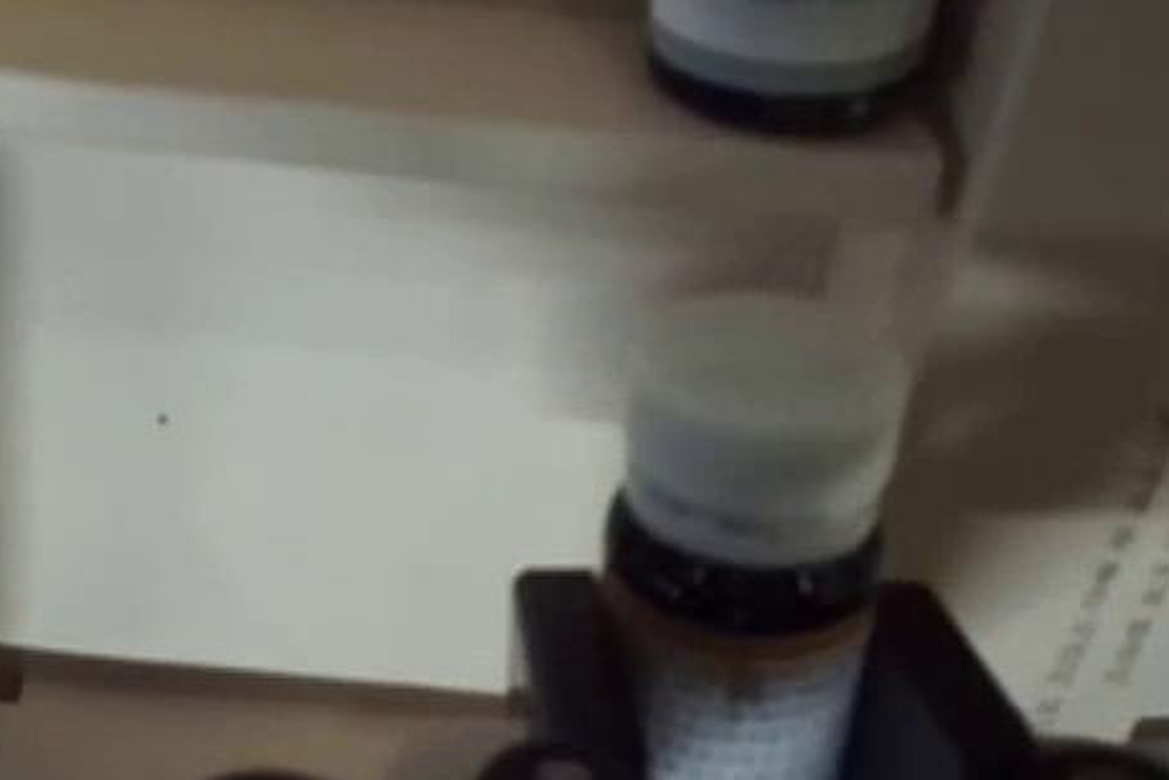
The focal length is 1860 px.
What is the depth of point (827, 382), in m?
0.149
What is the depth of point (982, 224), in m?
0.156
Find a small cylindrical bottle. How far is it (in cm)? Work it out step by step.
Location: (745, 550)
Edge pixels: (611, 600), (863, 647)
Apparent span = sqrt((863 - 611)^2 + (647 - 600)^2) = 256 px
True span: about 2.1 cm
Distance from the camera = focal length * true span / apparent span = 1860 * 2.1 / 256 = 15.3 cm
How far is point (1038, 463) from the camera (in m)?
0.172
